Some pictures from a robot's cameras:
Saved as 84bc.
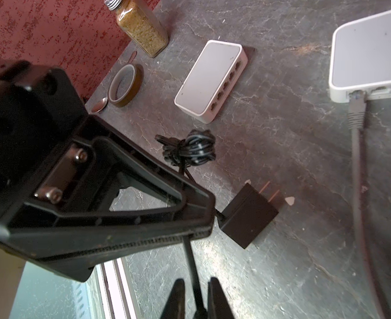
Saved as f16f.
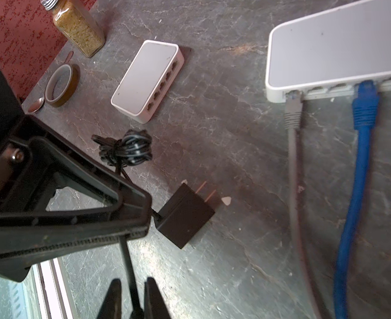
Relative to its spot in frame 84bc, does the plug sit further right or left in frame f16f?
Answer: left
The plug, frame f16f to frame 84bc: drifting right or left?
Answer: right
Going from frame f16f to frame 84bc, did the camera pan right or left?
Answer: left
